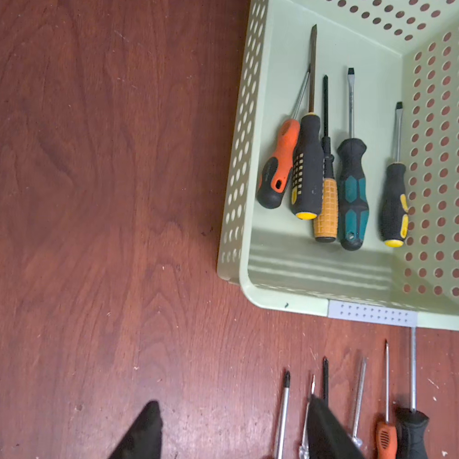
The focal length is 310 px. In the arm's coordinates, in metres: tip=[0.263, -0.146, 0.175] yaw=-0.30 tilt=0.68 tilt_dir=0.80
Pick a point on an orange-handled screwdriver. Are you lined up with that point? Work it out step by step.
Orange-handled screwdriver: at (279, 164)
Where the gripper would land if lowered straight down: (168, 324)
Error right in the picture ≈ 0.088 m
Error up in the picture ≈ 0.126 m
Picture right, in the arm's axes = (cos(yaw), sin(yaw)) = (cos(-0.30), sin(-0.30)) = (0.955, -0.296)
Picture up, in the arm's axes = (-sin(yaw), cos(yaw)) = (0.296, 0.955)
Move = error right × picture right + error up × picture up = 0.088 × (0.955, -0.296) + 0.126 × (0.296, 0.955) = (0.121, 0.094) m
Goal = tip + move = (0.263, -0.146) + (0.121, 0.094) = (0.384, -0.052) m
Distance to move = √(0.121² + 0.094²) = 0.153 m
Lined up (within 0.02 m)? 0.153 ≥ 0.02, so no
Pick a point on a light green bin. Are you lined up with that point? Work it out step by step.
Light green bin: at (407, 38)
Where the gripper would land if lowered straight down: (168, 324)
Error right in the picture ≈ 0.253 m
Error up in the picture ≈ 0.282 m
Picture right, in the arm's axes = (cos(yaw), sin(yaw)) = (cos(-0.30), sin(-0.30)) = (0.955, -0.296)
Picture up, in the arm's axes = (-sin(yaw), cos(yaw)) = (0.296, 0.955)
Move = error right × picture right + error up × picture up = 0.253 × (0.955, -0.296) + 0.282 × (0.296, 0.955) = (0.325, 0.194) m
Goal = tip + move = (0.263, -0.146) + (0.325, 0.194) = (0.588, 0.048) m
Distance to move = √(0.325² + 0.194²) = 0.378 m
Lined up (within 0.02 m)? 0.378 ≥ 0.02, so no
